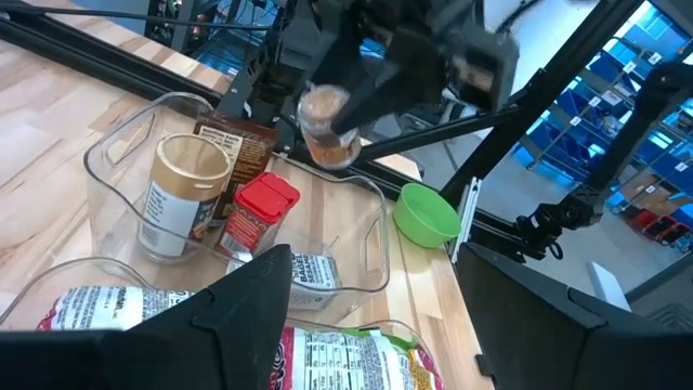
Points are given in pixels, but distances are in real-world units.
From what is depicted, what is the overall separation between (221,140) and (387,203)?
1.124 feet

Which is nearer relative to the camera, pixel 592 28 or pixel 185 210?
pixel 185 210

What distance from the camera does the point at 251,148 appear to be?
1.168 ft

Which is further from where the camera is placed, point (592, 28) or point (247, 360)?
point (592, 28)

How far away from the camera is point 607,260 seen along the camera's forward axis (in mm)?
3189

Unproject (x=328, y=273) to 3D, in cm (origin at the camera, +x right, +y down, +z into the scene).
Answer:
(-2.1, 7.7, 36.3)

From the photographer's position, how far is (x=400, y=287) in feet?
1.559

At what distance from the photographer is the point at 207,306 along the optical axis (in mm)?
66

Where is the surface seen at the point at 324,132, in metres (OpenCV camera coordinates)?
(-0.017, -0.045, 0.241)

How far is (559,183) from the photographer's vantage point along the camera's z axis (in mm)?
4066

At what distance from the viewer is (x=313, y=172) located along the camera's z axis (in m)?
0.574

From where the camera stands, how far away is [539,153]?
3.868 m

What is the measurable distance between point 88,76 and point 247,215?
354 millimetres

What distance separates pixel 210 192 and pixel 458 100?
20.7 centimetres

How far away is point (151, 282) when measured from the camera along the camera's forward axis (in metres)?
0.312

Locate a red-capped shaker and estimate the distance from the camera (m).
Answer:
(258, 208), 0.327 m

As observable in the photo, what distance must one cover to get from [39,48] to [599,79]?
14.526 feet

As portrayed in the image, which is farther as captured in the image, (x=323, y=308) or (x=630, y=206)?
(x=630, y=206)
